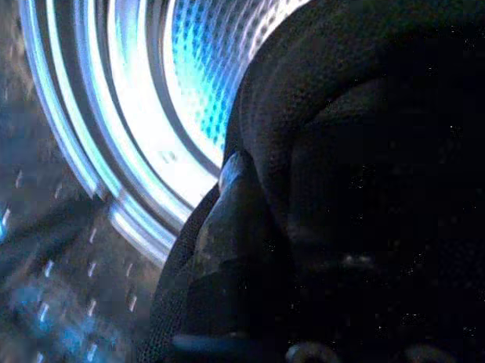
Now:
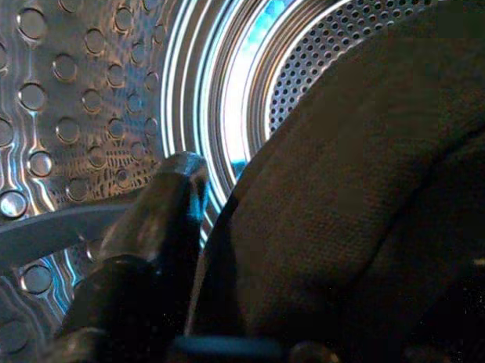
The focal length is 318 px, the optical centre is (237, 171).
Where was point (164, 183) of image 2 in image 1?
on the gripper
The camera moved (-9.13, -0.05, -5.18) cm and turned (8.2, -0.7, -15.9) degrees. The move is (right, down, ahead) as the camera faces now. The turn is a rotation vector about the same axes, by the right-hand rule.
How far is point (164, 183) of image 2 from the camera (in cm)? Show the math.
Same point in image 1: it moves with the camera, so can't triangulate
Depth by eye ≈ 7.5 cm
